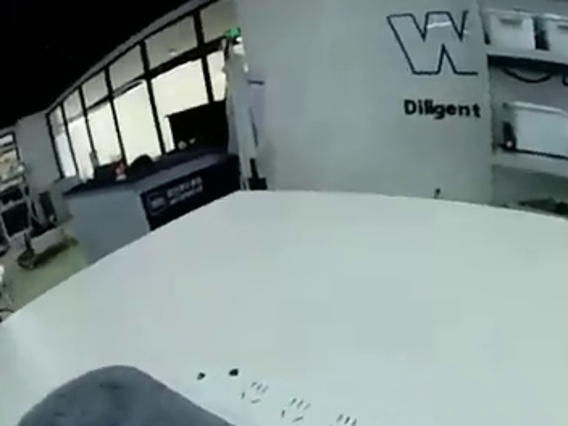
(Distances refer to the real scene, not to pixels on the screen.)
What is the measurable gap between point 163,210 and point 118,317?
175.9 centimetres

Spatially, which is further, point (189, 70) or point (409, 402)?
point (189, 70)

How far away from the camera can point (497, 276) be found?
37.9cm

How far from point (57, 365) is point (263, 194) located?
27.07 inches

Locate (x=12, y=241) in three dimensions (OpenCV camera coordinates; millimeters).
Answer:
(-3952, 163, 3829)

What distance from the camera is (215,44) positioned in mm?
3254

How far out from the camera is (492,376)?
0.23 meters

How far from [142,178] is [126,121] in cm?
299.3

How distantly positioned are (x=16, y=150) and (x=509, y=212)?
265.61 inches

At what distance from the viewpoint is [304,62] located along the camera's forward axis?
2339 millimetres

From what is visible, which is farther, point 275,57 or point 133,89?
point 133,89

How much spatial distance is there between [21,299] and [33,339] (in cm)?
296.3

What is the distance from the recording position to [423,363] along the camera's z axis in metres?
0.26

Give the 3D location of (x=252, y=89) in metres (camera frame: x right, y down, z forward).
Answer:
(-0.218, -0.916, 2.383)

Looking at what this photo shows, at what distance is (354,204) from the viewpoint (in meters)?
0.74

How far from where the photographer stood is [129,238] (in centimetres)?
216.0

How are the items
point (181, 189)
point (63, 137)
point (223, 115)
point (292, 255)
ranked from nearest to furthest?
point (292, 255) → point (181, 189) → point (223, 115) → point (63, 137)

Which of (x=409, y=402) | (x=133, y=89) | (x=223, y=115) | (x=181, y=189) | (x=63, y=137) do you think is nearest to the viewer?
(x=409, y=402)

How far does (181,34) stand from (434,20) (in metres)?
2.72

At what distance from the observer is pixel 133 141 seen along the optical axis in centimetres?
442.4

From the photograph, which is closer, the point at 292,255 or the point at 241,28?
the point at 292,255

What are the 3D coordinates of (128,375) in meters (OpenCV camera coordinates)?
(-0.113, 0.112, 0.206)

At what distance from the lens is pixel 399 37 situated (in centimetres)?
201.8
